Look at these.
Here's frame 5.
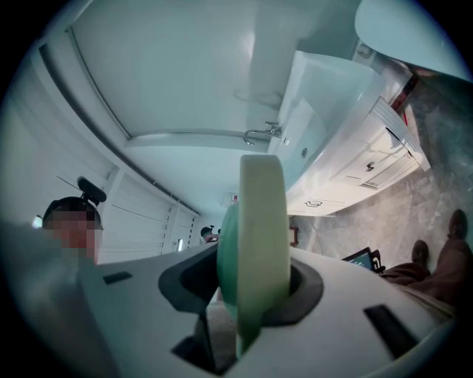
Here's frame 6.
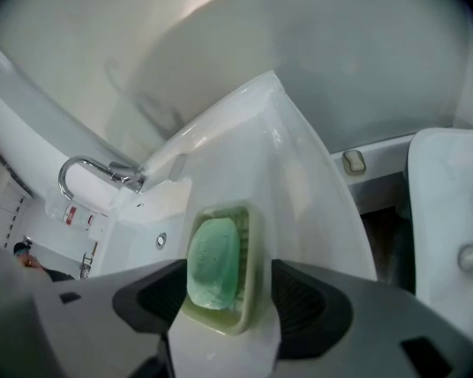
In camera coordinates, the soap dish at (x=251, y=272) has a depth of 9.9 cm.
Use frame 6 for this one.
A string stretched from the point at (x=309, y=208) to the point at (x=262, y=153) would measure 10.6 cm.
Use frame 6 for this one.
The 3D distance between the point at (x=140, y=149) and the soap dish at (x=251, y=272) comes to 65.4 cm.
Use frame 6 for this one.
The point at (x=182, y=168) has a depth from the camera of 30.1 cm.
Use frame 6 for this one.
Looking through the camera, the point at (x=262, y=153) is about 18.2 cm away.
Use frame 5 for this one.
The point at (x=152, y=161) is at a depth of 131.3 cm.
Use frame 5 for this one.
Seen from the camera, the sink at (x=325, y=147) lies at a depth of 25.8 cm.
